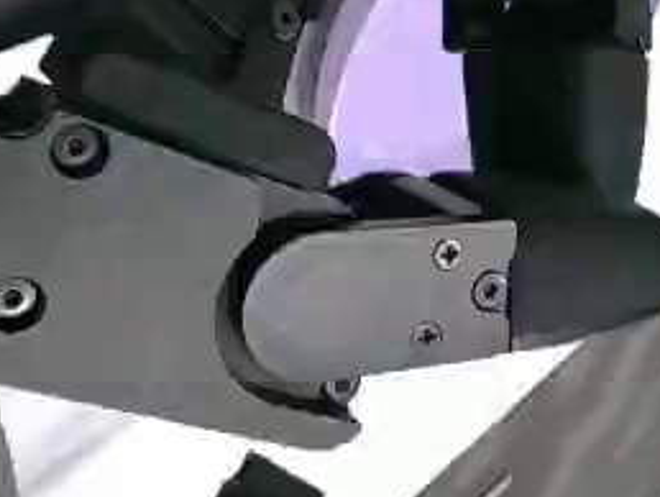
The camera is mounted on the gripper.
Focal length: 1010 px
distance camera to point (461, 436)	75.1 cm.
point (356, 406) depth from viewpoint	57.0 cm.
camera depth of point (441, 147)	43.1 cm.
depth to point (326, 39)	33.6 cm.
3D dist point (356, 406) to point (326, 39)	28.2 cm.
